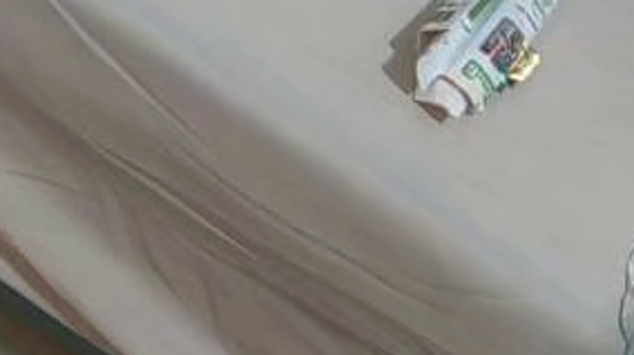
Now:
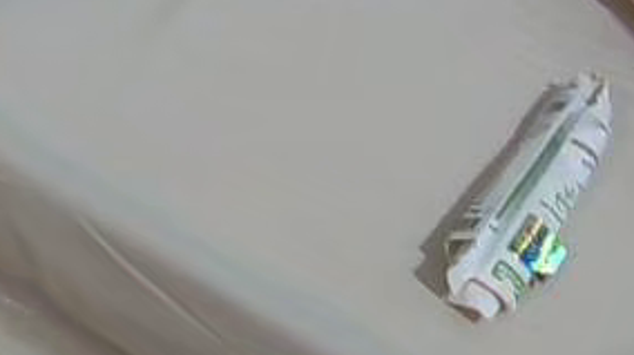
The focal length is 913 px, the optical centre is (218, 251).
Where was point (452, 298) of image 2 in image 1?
[419, 94]
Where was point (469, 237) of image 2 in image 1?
[441, 29]
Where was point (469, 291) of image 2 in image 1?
[438, 88]
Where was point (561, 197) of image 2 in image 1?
[538, 4]
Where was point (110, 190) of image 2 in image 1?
out of view
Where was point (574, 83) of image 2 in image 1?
out of view
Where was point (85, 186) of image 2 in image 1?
out of view
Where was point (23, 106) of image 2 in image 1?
out of view
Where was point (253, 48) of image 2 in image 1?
out of view
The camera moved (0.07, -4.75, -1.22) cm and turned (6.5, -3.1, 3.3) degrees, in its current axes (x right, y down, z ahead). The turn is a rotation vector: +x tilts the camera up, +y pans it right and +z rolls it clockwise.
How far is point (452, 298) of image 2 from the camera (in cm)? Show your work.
Same point in image 1: (419, 94)
Lens distortion: small
Corrected for the turn = (419, 94) rotated by (-6.5, 3.1, -3.3) degrees = (462, 185)
Disparity in y = 185 − 298 = -113 px
Pixels from centre = 185 − 251 = -66 px
Depth = (focal length × move down − pixels from centre × move ahead) ÷ disparity = (913 × (-4.75) − (-66) × (-1.22)) ÷ (-113) = (-4336.75 − 80.52) ÷ (-113) = -4417.27 ÷ (-113) = 39.1 cm
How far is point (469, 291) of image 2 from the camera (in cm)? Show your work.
Same point in image 1: (438, 88)
Lens distortion: small
Corrected for the turn = (438, 88) rotated by (-6.5, 3.1, -3.3) degrees = (481, 178)
Disparity in y = 178 − 291 = -113 px
Pixels from centre = 178 − 251 = -73 px
Depth = (focal length × move down − pixels from centre × move ahead) ÷ disparity = (913 × (-4.75) − (-73) × (-1.22)) ÷ (-113) = (-4336.75 − 89.06) ÷ (-113) = -4425.81 ÷ (-113) = 39.2 cm
